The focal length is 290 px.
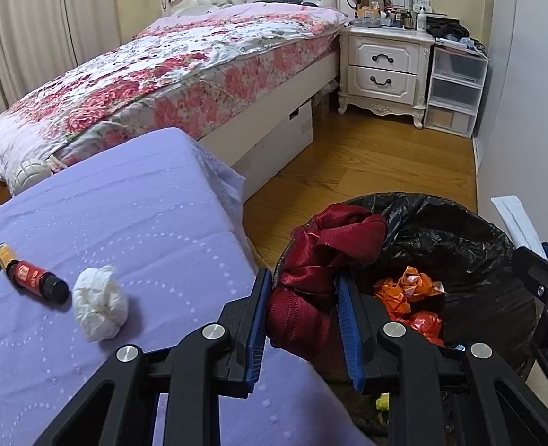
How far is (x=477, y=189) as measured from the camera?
1054 mm

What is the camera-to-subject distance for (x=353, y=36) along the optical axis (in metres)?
1.322

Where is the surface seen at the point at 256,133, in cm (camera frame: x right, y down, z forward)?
(-6.8, -33.3, 105.7)

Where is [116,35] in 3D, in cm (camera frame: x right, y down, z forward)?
(-173.9, -191.3, 225.6)

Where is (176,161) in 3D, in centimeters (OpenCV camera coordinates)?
(-10.7, -6.5, 30.0)

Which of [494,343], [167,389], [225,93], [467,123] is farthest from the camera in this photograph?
[467,123]

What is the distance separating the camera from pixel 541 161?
1.449 feet

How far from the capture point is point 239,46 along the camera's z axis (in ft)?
2.784

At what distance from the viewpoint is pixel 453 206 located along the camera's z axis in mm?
297

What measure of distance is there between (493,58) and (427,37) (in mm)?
391

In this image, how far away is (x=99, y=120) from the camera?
52.1 cm

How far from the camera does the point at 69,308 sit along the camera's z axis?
7.00 inches

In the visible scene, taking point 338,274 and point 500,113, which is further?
point 500,113

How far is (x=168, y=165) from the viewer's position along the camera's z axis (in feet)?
0.972

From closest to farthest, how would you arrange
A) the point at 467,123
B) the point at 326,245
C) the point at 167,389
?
the point at 167,389
the point at 326,245
the point at 467,123

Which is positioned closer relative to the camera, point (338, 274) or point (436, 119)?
point (338, 274)

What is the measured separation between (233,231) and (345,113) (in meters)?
1.690

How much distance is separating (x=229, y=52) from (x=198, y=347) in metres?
0.930

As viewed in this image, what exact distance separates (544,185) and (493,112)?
839 millimetres

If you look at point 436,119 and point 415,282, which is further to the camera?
point 436,119

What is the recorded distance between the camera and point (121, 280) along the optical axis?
19.3cm

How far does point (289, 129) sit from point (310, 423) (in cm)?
126.5

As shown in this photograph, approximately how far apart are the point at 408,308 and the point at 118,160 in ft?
1.300
